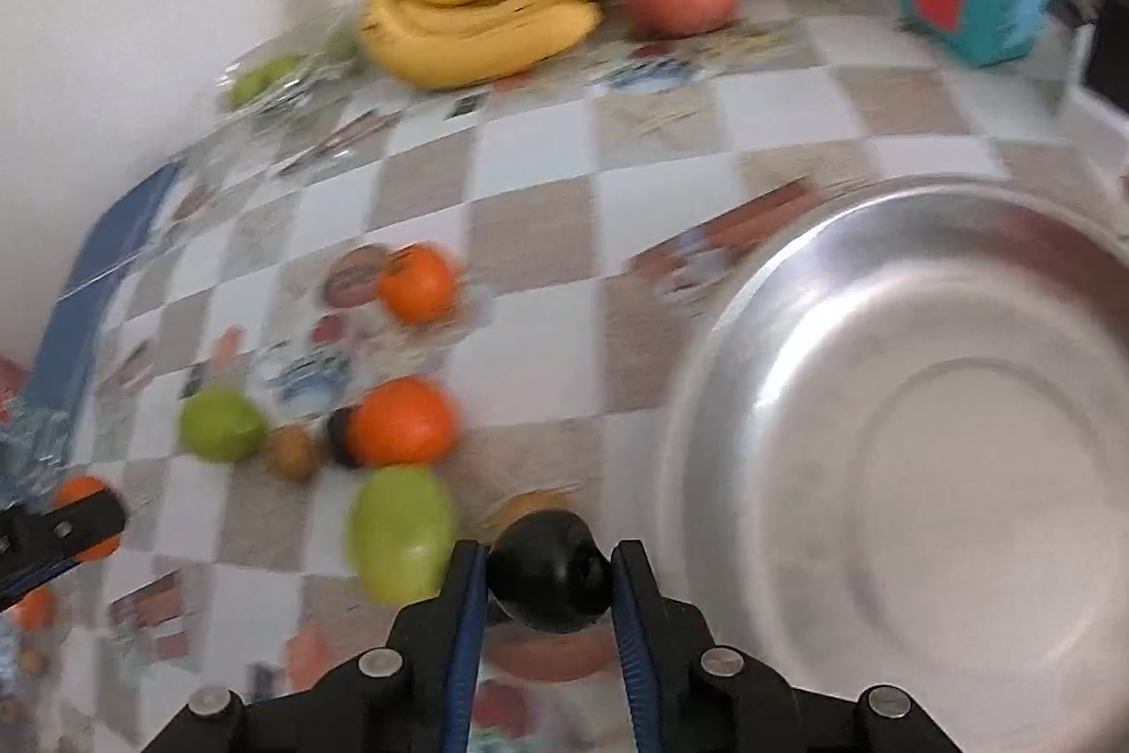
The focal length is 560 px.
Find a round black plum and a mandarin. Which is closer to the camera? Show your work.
Round black plum: at (550, 583), depth ≈ 11.2 cm
Mandarin: at (76, 492), depth ≈ 17.1 cm
Comparison: 11.2 < 17.1
Closer to the camera: round black plum
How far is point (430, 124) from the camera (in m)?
0.314
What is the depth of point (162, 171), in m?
0.515
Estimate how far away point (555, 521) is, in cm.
11.8
